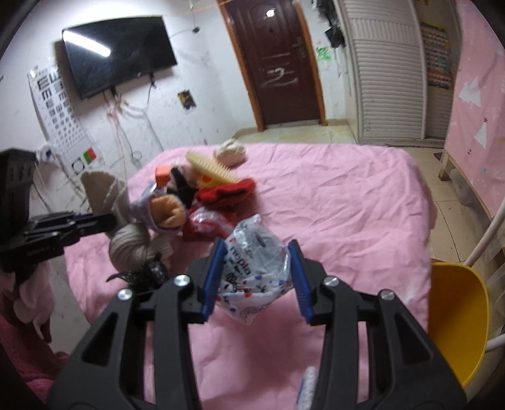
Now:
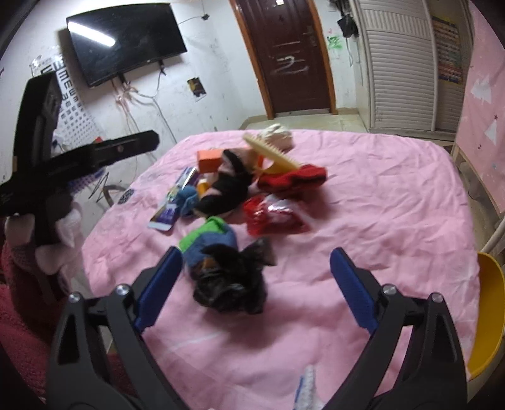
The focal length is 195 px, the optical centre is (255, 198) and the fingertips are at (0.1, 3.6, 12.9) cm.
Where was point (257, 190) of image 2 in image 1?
[196, 203]
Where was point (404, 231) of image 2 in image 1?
[324, 244]
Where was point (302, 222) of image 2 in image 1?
[223, 232]
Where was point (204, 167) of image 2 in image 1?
[159, 182]
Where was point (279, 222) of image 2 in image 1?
[204, 232]
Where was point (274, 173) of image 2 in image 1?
[209, 187]
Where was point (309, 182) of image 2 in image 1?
[233, 196]
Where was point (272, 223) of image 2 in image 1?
[197, 232]
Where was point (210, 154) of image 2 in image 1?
[163, 171]
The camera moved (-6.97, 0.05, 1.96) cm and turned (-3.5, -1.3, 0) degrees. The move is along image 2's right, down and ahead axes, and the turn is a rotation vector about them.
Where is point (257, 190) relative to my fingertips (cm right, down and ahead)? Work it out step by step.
Match in image 1: (196, 203)
Lens distortion: small
Corrected for the turn = (196, 203) rotated by (3.5, 1.3, 0) degrees = (201, 191)
Shift in x = 201 − 257 = -56 px
Pixels from centre = 201 − 255 = -54 px
Depth = (focal length × move right − pixels from centre × move ahead) ÷ shift = (195 × (-6.97) − (-54) × 1.96) ÷ (-56) = (-1359.15 − (-105.84)) ÷ (-56) = -1253.31 ÷ (-56) = 22.4 cm
Right of the camera = (x − centre x) × depth ÷ focal length = (257 − 255) × 22.4 ÷ 195 = 0.2 cm
Down from the camera = (y − centre y) × depth ÷ focal length = (190 − 198) × 22.4 ÷ 195 = -0.9 cm
Offset = (right, down, depth) − fingertips = (0.2, -0.9, 22.4) − (0.1, 3.6, 12.9) = (0.1, -4.5, 9.5) cm
Between the fingers? no
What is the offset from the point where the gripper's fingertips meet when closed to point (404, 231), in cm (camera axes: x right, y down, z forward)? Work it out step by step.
Match in image 1: (324, 244)
Lens distortion: too large to triangulate
Depth by eye ≈ 13.2 cm
Right of the camera ≈ 13.0 cm
Down from the camera ≈ 2.8 cm
Offset = (right, down, depth) − fingertips = (13.0, 2.8, 13.2) − (0.1, 3.6, 12.9) = (12.9, -0.8, 0.3) cm
Between the fingers? no
